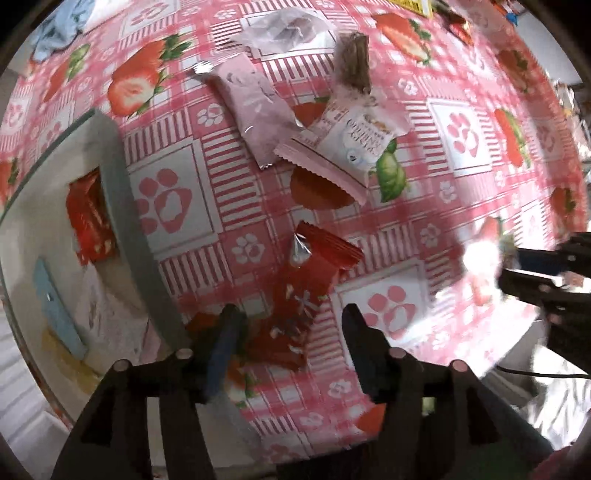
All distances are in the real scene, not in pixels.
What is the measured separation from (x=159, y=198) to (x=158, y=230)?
20 mm

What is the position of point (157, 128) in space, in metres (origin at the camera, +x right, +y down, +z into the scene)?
(-0.091, -0.083, 0.119)

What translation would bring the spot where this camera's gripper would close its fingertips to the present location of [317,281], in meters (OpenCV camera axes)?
(0.015, -0.018, -0.008)

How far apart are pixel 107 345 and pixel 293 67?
233 millimetres

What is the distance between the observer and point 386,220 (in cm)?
13.8

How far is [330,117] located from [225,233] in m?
0.09

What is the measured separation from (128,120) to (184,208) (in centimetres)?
9.0

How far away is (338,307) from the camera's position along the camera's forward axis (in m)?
0.14

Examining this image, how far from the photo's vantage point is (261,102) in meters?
0.12

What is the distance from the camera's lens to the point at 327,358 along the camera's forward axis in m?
0.14

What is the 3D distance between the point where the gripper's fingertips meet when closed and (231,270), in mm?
42

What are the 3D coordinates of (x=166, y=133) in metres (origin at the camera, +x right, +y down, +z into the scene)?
(-0.083, -0.077, 0.120)

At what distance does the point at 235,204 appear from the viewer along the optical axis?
129mm

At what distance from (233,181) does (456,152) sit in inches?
6.96

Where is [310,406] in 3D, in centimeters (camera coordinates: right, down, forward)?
(1.6, 12.2, 14.6)

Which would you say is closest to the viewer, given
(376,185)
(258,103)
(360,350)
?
(360,350)

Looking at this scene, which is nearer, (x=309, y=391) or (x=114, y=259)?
(x=114, y=259)

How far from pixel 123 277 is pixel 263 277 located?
9.4 cm

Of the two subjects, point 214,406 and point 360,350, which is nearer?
point 360,350

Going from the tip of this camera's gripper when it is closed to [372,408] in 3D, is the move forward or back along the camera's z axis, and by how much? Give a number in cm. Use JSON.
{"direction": "forward", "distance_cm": 2.2}

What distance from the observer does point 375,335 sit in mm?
87

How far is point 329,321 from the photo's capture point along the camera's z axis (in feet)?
0.46

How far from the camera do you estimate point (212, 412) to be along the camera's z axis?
13.2 cm

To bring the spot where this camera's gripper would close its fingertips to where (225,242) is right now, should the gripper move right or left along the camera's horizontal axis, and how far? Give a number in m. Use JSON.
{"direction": "left", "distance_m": 0.038}

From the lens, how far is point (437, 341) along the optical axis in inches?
6.01

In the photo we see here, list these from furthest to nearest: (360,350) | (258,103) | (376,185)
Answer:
(376,185)
(258,103)
(360,350)

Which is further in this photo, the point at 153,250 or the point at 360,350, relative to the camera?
the point at 153,250
